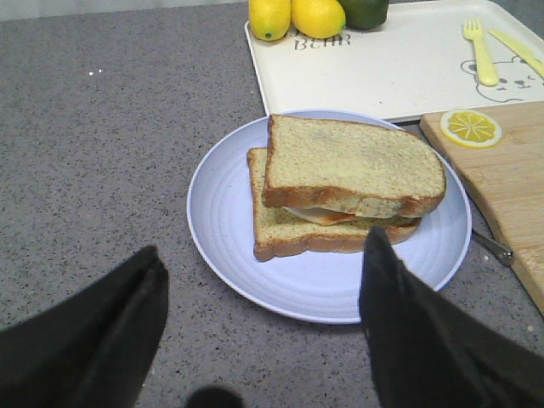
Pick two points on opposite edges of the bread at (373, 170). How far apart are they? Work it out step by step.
Physical span ≈ 13.8 cm
Opposite edges: (267, 159), (445, 178)
Span in the image = √((445 − 267)² + (178 − 159)²) = 179 px
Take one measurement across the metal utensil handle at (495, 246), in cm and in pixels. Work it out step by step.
Physical span ≈ 3.3 cm
Opposite edges: (479, 232), (512, 261)
Span in the image = √((512 − 479)² + (261 − 232)²) = 44 px
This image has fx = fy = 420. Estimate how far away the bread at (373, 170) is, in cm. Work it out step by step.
Depth = focal length × physical span ÷ span in the image = 420 × 13.8 ÷ 179 = 32.4 cm
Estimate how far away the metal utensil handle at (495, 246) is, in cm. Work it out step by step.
Depth = focal length × physical span ÷ span in the image = 420 × 3.3 ÷ 44 = 31.5 cm
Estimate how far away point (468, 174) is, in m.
0.37
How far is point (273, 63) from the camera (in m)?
0.54
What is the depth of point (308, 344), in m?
0.29
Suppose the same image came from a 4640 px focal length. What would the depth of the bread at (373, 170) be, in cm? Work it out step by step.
Depth = focal length × physical span ÷ span in the image = 4640 × 13.8 ÷ 179 = 357.7 cm
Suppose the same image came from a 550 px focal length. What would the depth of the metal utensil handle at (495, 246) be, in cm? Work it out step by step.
Depth = focal length × physical span ÷ span in the image = 550 × 3.3 ÷ 44 = 41.2 cm
